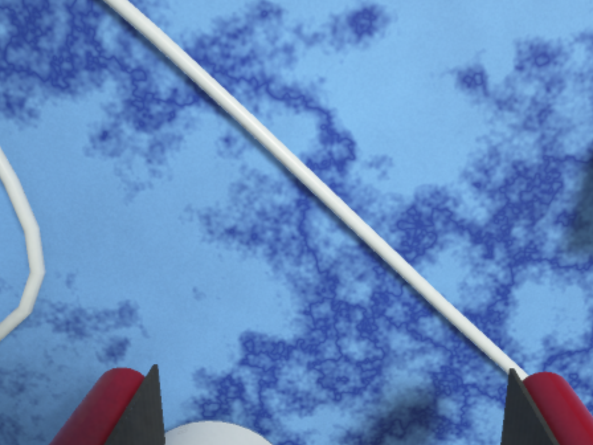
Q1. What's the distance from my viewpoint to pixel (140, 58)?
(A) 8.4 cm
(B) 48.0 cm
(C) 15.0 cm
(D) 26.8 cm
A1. C

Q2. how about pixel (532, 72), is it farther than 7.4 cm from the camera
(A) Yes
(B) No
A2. A

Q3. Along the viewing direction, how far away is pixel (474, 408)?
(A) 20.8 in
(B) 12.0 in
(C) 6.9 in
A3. C

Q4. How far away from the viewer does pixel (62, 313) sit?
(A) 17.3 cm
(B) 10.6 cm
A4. A

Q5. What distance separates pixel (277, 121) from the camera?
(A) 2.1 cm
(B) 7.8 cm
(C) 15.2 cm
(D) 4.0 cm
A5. C

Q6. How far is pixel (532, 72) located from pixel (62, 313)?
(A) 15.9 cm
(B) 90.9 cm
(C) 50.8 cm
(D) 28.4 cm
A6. A

